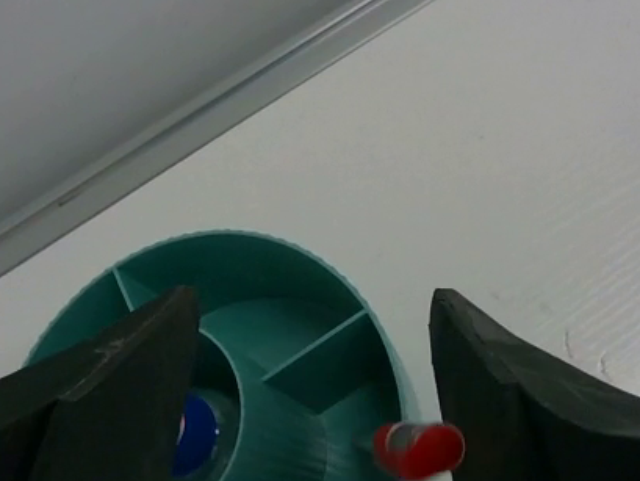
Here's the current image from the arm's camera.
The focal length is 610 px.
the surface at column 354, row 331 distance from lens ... 20cm
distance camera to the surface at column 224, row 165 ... 37cm
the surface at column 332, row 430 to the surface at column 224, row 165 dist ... 18cm
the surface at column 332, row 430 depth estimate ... 25cm
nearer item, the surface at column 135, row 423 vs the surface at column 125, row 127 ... the surface at column 135, row 423
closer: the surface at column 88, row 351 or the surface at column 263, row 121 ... the surface at column 88, row 351
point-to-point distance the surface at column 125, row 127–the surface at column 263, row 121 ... 12cm
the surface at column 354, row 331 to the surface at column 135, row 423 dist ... 10cm
